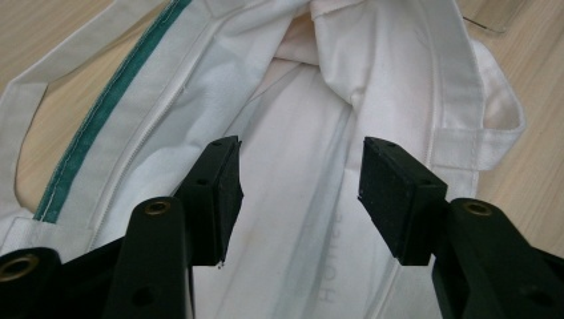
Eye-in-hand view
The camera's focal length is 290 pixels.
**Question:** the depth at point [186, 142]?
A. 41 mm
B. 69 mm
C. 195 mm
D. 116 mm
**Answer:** C

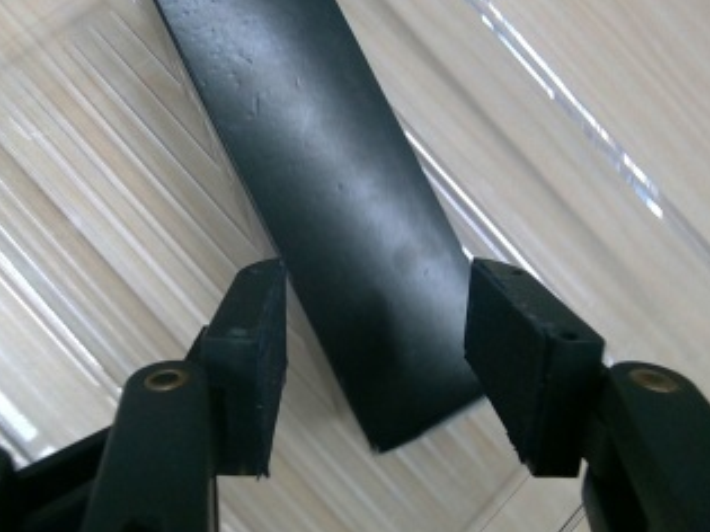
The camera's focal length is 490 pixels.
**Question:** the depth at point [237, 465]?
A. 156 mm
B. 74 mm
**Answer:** B

